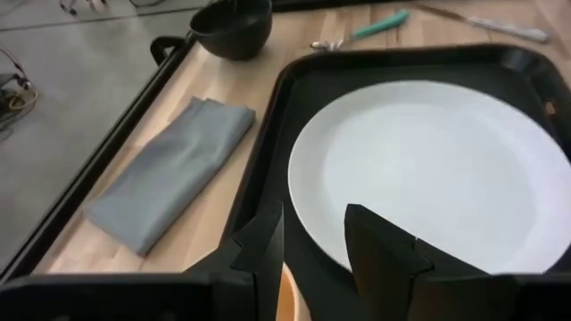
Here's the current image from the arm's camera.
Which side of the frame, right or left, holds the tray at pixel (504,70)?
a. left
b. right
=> b.
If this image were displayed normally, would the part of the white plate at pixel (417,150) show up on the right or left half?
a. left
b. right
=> b.
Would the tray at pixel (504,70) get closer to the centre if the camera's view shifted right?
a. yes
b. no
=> a.
